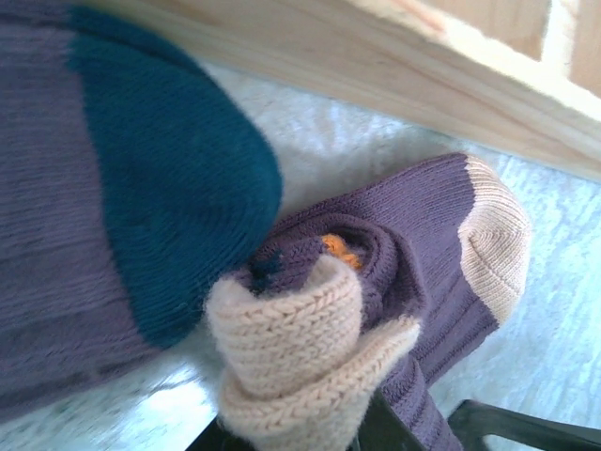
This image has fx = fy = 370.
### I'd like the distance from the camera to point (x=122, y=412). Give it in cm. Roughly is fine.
Maybe 10 centimeters.

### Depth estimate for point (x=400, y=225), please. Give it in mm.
115 millimeters or so.

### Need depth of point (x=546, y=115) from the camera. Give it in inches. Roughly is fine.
Point (x=546, y=115) sits about 4 inches away.

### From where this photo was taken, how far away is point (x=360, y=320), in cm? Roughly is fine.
It's 7 centimeters away.

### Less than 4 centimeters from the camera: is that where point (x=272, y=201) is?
No

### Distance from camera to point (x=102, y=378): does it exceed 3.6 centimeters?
Yes

